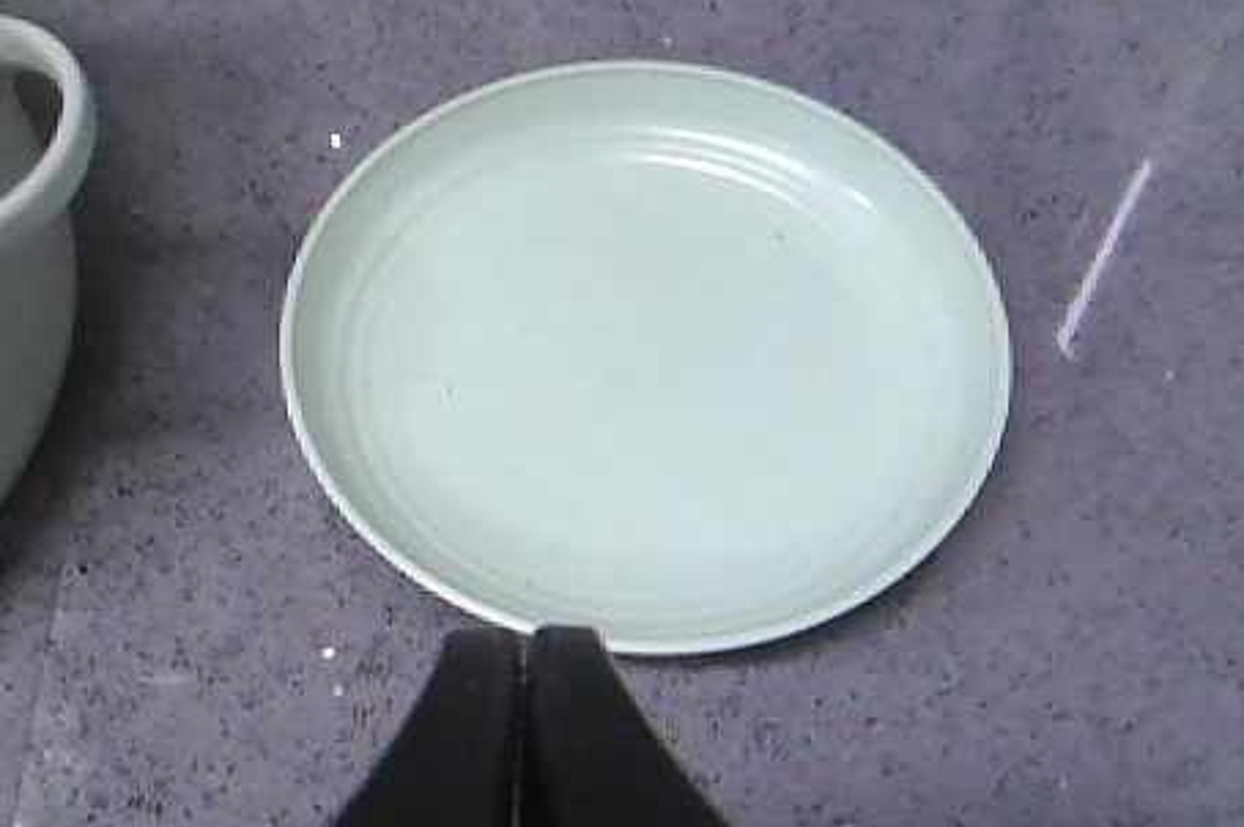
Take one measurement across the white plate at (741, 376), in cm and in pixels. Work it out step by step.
True size ≈ 19.2 cm
Endpoints: (292, 279), (999, 432)
Size in the image = √((999 - 292)² + (432 - 279)²) = 723 px
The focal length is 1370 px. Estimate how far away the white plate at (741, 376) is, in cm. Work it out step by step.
Distance from the camera = focal length × true size / size in the image = 1370 × 19.2 / 723 = 36.4 cm
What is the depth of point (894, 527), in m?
0.351
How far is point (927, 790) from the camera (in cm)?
33.1
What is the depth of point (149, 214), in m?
0.436
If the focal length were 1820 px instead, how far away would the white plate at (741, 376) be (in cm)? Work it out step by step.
Distance from the camera = focal length × true size / size in the image = 1820 × 19.2 / 723 = 48.3 cm
